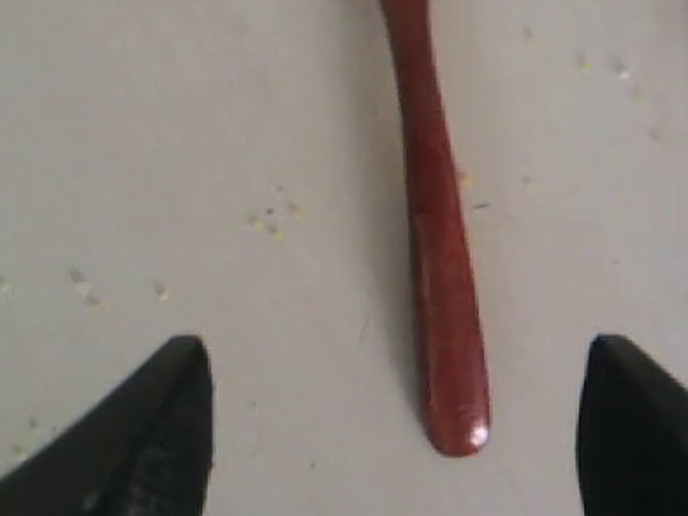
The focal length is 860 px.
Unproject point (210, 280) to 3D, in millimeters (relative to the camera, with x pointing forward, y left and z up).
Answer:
(189, 28, -5)

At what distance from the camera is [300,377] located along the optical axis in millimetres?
197

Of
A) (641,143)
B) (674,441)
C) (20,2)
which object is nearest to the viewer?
(674,441)

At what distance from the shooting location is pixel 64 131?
178mm

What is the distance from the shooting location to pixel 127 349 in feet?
0.625

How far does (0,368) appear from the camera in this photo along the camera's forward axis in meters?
0.188

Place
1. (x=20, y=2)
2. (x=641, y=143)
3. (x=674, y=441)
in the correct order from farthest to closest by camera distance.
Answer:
(x=641, y=143) → (x=20, y=2) → (x=674, y=441)

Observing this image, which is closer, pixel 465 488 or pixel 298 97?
pixel 298 97

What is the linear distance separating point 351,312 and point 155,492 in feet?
0.329

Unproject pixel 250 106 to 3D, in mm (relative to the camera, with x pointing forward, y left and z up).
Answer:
(181, 20, 32)

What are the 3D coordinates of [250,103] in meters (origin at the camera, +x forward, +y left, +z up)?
(0.180, 0.020, 0.032)

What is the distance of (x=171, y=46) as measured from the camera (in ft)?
0.577

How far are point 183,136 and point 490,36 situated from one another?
0.069m

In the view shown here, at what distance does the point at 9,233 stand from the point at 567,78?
0.400ft

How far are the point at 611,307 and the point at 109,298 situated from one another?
0.112 m

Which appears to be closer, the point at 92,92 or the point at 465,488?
the point at 92,92

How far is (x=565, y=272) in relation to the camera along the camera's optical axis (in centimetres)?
19.9

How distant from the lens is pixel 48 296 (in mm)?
186

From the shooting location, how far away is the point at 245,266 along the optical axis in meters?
0.189

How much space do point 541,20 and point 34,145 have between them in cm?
10.9

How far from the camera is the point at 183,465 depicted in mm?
107

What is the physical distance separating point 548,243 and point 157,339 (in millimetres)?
88

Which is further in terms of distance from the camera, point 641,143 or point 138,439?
point 641,143
